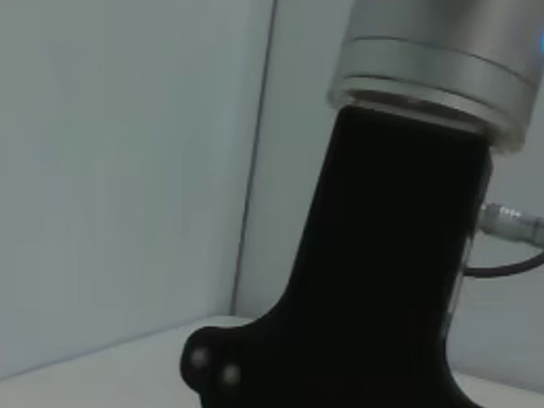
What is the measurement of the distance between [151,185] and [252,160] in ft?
0.519

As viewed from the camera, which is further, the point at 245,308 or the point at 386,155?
the point at 245,308

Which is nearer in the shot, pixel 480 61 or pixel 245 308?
pixel 480 61

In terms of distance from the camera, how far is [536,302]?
37.72 inches

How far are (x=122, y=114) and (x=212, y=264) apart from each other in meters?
0.212

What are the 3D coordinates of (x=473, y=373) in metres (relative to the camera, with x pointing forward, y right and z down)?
(0.981, 0.150, 0.126)

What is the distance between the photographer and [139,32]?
837 millimetres

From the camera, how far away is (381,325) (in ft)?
1.156

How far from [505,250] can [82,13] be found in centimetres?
37.7

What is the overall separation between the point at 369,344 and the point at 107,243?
0.521 metres

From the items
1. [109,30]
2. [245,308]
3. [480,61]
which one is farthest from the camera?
[245,308]

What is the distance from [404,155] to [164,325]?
63.3cm

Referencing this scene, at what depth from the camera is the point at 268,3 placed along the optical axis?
1.008 meters

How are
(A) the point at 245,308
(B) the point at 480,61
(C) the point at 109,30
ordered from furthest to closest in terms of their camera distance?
1. (A) the point at 245,308
2. (C) the point at 109,30
3. (B) the point at 480,61

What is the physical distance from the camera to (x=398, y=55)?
1.125ft

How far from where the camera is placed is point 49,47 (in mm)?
747

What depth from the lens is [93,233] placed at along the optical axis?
0.837 metres

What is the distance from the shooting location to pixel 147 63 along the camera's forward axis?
856mm

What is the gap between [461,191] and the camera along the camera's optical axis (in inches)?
13.59

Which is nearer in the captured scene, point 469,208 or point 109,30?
point 469,208

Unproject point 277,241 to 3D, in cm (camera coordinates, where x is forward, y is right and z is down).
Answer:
(103.4, 0.4, 3.0)

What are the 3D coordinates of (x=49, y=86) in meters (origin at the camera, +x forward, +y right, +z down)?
(0.755, -0.134, -0.070)

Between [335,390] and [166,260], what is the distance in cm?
58.8
